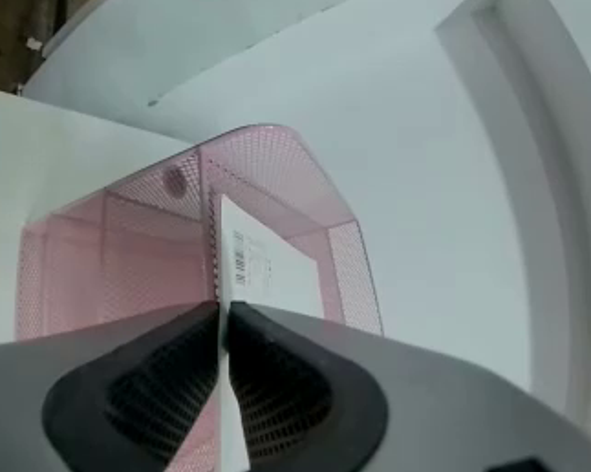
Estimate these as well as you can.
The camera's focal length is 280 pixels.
Query: Does the point at (x=440, y=19) or the point at (x=48, y=61) sit farther from the camera?
Result: the point at (x=48, y=61)
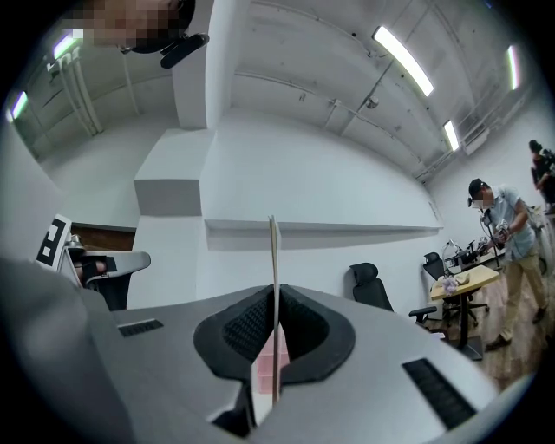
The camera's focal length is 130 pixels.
Query: Does the point at (x=339, y=110) or the point at (x=257, y=198) sit farther from the camera?
Result: the point at (x=339, y=110)
